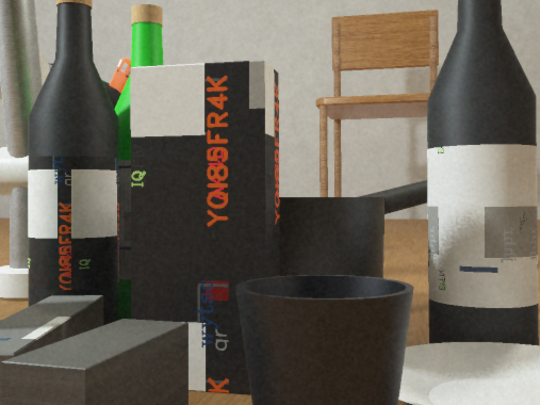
Q1. From the viewpoint of this shot, is the bottle at column 481, row 172 under 0.64 m away?
A1. yes

Q2. From the viewpoint of this shot, is the block at column 99, row 387 under 0.61 m away?
A2. yes

Q3. From the viewpoint of this shot, is the plate at column 537, row 391 under 0.8 m away?
A3. yes

Q4. From the viewpoint of this shot, is the spot at column 506, row 310 under 0.2 m away?
A4. no

Q5. From the viewpoint of this shot, is the spot at column 98, row 308 under 0.2 m away?
A5. no

Q6. From the viewpoint of this shot, is the spot at column 523, row 304 under 0.21 m away?
A6. no

Q7. Compute the norm of the vector from the block at column 99, row 387 to the plate at column 537, row 391. Use metres.
A7. 0.248 m

